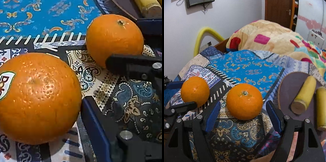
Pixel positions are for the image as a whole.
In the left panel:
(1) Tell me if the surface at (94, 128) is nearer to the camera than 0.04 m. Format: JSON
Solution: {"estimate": false}
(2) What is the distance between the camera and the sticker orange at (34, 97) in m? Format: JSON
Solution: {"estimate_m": 0.093}
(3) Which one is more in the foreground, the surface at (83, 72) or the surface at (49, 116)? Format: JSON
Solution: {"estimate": "surface at (49, 116)"}
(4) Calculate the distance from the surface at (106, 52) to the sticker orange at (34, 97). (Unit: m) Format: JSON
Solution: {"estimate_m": 0.093}
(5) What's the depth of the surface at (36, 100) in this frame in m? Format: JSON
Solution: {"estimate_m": 0.092}
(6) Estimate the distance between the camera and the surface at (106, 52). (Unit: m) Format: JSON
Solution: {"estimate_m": 0.164}
